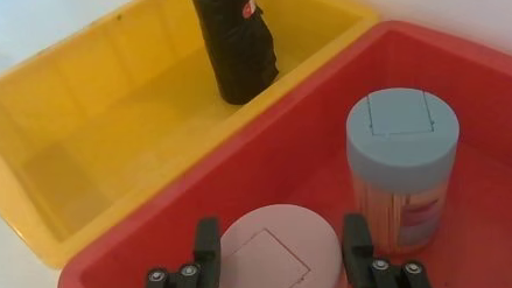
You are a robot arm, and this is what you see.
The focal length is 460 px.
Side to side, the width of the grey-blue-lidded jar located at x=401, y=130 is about 0.04 m.
